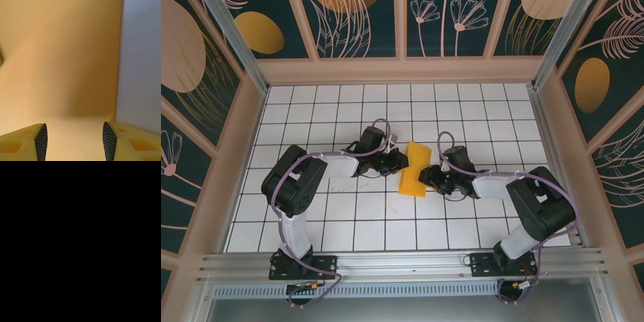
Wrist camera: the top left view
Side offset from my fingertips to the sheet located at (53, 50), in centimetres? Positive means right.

-1.4

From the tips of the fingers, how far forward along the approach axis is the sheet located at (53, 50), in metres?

0.029

